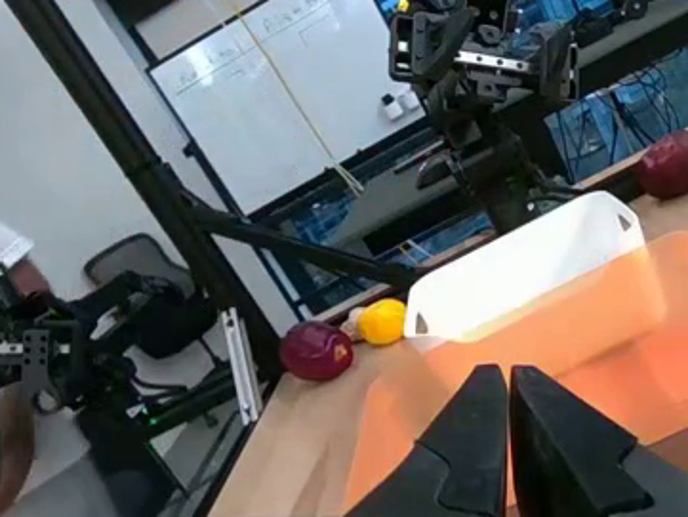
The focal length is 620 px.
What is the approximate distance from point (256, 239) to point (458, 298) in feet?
1.013

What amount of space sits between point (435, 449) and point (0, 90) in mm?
3250

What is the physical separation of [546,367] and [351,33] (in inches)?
123.23

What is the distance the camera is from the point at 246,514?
1.755ft

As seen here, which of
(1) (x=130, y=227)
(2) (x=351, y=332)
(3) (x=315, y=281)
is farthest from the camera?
(3) (x=315, y=281)

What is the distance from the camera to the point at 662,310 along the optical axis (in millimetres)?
414

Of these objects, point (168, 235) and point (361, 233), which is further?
point (361, 233)

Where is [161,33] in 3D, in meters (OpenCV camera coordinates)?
(-0.917, -1.160, 3.480)

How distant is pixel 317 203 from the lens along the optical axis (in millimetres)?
3631

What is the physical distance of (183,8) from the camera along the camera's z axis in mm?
3417

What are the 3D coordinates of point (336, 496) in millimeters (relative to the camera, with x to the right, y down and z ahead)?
(-5, 183, 475)

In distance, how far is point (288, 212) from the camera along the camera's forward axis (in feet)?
12.067

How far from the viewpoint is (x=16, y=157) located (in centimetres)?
285.9

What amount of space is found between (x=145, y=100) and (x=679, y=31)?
3.057 m

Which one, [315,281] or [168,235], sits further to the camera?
[315,281]

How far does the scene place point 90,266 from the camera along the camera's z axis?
2.922m

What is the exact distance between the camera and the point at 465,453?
2.73 inches

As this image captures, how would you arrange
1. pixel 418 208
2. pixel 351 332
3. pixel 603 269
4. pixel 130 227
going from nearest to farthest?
pixel 603 269, pixel 351 332, pixel 418 208, pixel 130 227

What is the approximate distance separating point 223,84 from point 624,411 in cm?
337.6

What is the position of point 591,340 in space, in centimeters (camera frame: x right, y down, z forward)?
(18.2, 6.0, 42.9)

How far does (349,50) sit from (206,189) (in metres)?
1.104

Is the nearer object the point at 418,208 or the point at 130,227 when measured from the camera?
the point at 418,208

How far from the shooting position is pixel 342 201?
3.604 m
